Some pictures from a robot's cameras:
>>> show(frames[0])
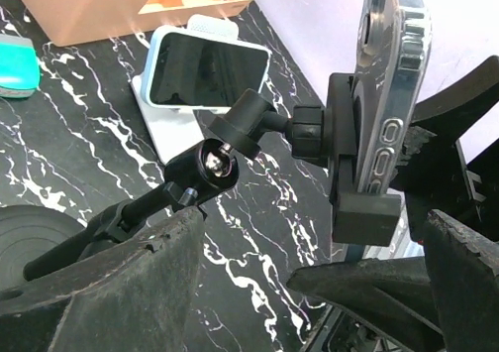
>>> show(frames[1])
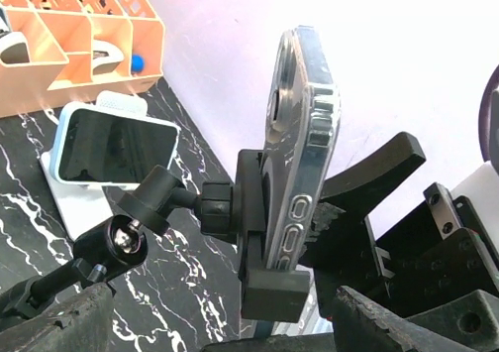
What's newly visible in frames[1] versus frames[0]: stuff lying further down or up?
up
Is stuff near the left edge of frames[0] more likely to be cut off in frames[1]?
yes
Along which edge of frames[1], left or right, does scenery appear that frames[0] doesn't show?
right
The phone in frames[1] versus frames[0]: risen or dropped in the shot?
dropped
